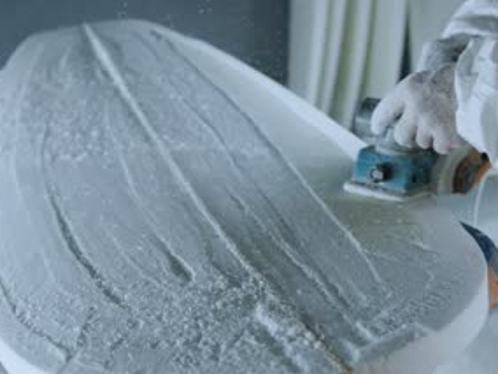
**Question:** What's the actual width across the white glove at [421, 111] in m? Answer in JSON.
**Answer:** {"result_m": 0.10}

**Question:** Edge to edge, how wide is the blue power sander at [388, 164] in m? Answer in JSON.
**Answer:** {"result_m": 0.10}

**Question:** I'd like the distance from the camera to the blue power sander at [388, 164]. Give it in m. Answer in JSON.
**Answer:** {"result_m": 1.45}

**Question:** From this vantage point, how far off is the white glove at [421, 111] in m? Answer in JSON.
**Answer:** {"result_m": 1.34}

